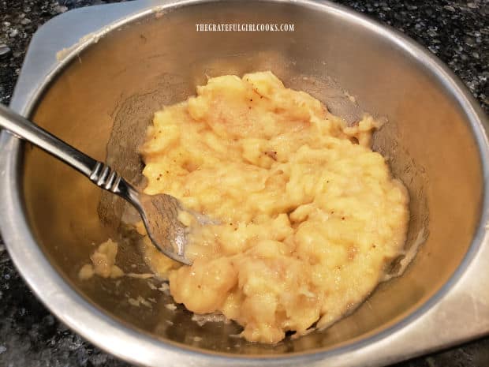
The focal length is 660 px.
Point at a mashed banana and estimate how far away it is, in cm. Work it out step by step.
Location: (274, 204)
Endpoints: (192, 98), (352, 308)
Apparent size = √((352 - 192)² + (308 - 98)²) = 264 px
Actual size ≈ 12.5 cm
Distance = focal length × actual size / apparent size = 660 × 12.5 / 264 = 31.2 cm
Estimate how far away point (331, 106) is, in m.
0.357
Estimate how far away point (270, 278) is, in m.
0.276
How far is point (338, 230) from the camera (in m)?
0.296
